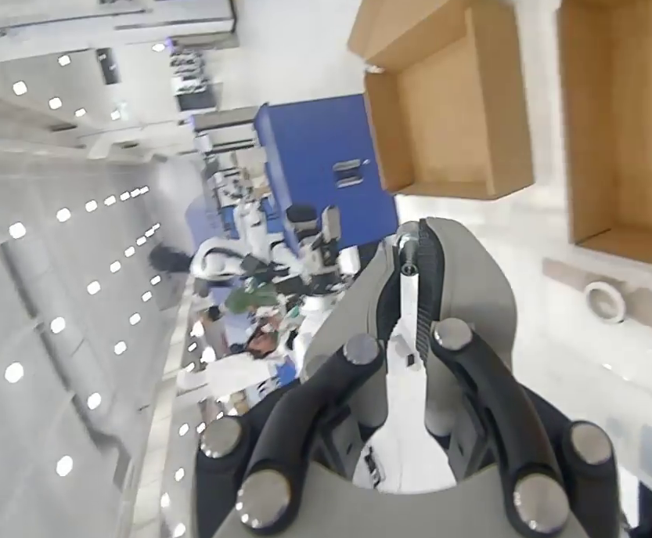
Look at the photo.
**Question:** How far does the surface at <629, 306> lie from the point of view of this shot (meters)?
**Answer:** Seen from the camera, the surface at <629, 306> lies at a depth of 0.34 m.

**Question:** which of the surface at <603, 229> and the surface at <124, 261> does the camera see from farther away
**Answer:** Depth comparison of the surface at <603, 229> and the surface at <124, 261>: the farther is the surface at <124, 261>.

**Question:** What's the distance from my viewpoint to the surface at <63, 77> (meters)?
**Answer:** From where the picture was taken, the surface at <63, 77> is about 6.09 m away.

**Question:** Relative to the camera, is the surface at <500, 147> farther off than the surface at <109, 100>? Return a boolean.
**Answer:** false

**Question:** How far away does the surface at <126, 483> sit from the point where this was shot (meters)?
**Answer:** The distance from the camera to the surface at <126, 483> is 5.45 m.

